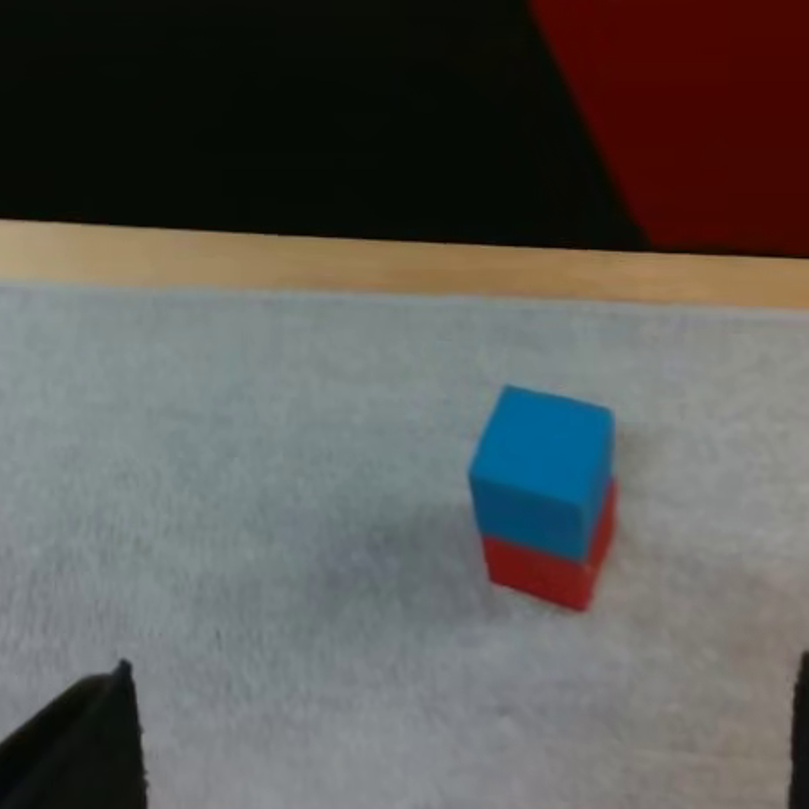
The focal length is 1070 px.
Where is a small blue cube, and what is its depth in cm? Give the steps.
Position in the image: (540, 470)
Opposite edges: (519, 543), (562, 398)
Size in the image = √((562 - 519)² + (543 - 398)²) = 151 px
Physical size ≈ 5.3 cm
Depth = focal length · physical size / size in the image = 1070 · 5.3 / 151 = 37.6 cm
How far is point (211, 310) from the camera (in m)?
0.52
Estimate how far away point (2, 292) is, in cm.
55.0
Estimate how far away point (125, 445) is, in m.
0.48
